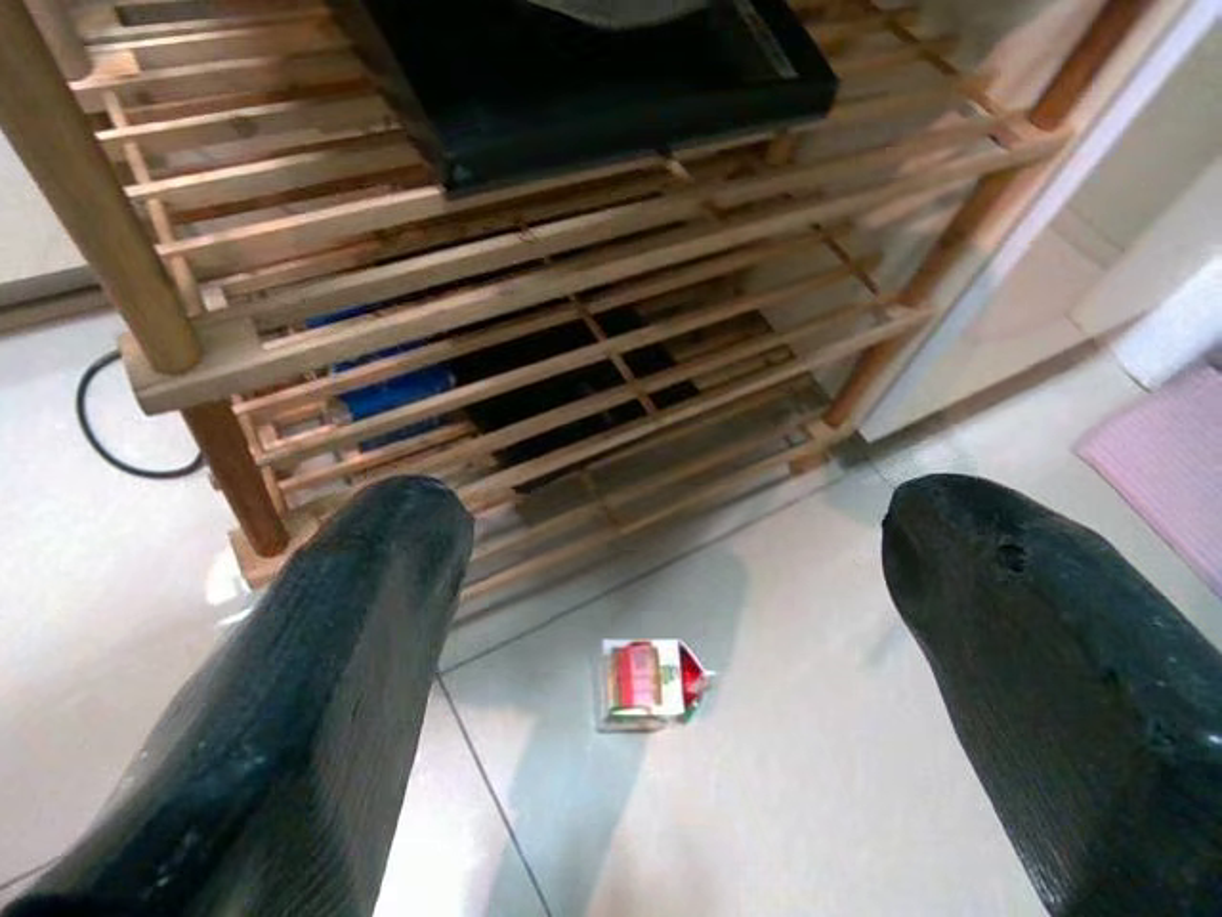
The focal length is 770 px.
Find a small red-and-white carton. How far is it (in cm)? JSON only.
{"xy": [650, 686], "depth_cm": 69.3}
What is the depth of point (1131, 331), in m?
1.08
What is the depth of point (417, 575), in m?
0.08
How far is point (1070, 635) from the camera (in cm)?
6.5
